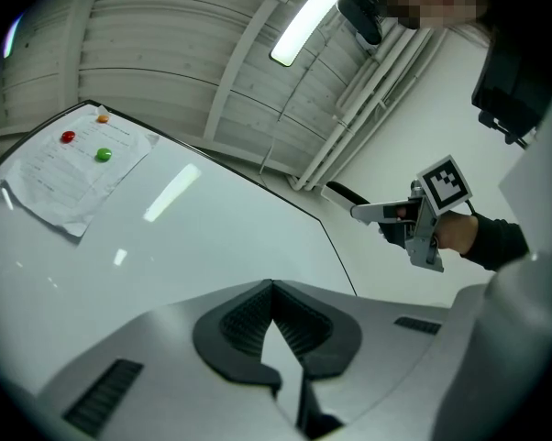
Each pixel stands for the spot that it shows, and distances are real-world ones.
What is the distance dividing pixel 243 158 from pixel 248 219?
127.3 cm

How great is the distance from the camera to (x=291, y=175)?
1855 millimetres

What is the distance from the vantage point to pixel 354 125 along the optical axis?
4.013 feet

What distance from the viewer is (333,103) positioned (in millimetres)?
1281

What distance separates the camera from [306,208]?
1660 millimetres

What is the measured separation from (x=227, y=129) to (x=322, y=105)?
44.30 inches

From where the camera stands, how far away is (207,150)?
1.321m

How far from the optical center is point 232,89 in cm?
95.8

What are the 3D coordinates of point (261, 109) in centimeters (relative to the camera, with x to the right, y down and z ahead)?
(-13.9, -115.4, 119.6)

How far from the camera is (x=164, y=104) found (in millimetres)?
828

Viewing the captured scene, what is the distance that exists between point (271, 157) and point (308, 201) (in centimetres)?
75.6

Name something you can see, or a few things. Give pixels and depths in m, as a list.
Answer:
- eraser (346, 194): 0.240 m

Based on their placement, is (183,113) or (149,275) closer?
(149,275)

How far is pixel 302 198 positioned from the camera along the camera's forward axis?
1.776m

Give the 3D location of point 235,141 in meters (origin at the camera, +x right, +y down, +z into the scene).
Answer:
(-0.457, -0.893, 1.393)

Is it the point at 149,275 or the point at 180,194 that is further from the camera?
the point at 180,194

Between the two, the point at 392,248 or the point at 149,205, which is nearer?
the point at 149,205

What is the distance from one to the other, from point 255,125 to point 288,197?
0.903 metres
